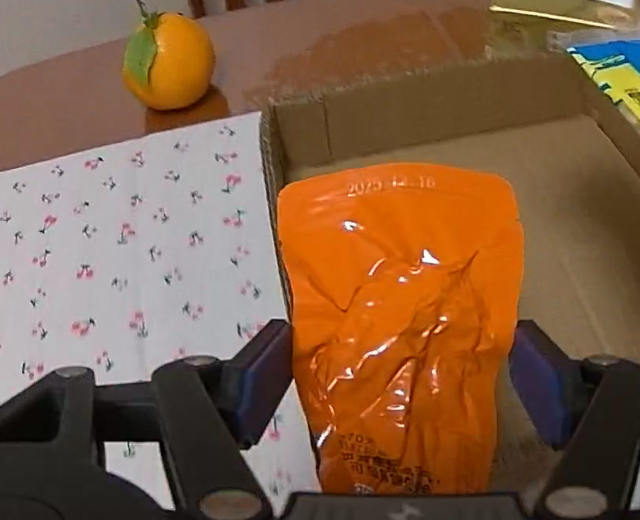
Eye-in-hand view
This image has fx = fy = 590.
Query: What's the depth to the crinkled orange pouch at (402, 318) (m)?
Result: The crinkled orange pouch at (402, 318) sits about 0.144 m away.
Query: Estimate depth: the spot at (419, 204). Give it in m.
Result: 0.161 m or so.
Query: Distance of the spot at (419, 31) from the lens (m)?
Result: Its depth is about 0.523 m.
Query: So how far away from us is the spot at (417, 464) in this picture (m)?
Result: Looks like 0.129 m.
